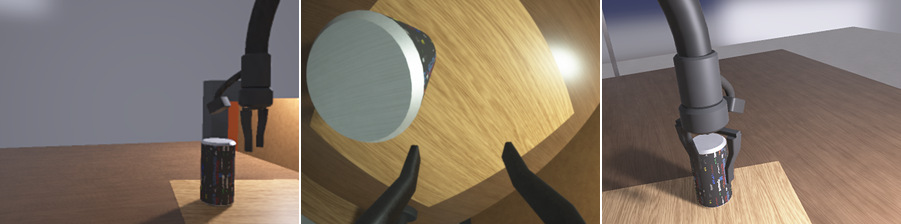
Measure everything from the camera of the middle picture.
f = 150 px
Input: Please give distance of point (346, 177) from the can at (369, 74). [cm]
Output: approx. 34.1 centimeters
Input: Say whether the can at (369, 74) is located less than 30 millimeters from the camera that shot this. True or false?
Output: false
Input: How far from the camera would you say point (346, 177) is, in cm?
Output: approx. 26.4 centimeters
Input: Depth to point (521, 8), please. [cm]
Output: approx. 13.8 centimeters
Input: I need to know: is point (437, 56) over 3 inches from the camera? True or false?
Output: true
